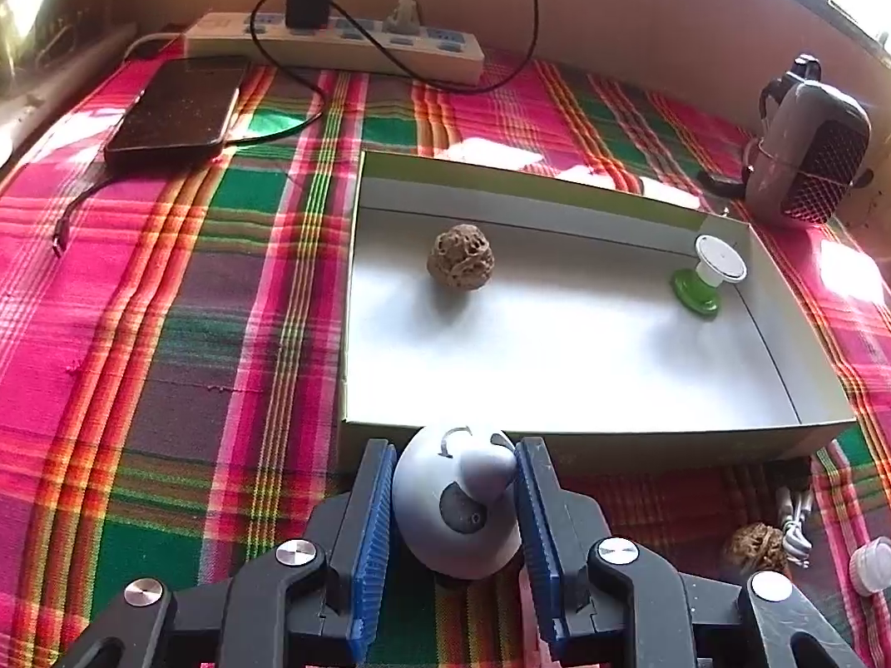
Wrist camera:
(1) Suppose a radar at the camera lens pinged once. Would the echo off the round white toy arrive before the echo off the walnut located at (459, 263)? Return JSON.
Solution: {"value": "yes"}
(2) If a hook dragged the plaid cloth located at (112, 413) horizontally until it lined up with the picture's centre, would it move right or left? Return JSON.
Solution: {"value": "right"}
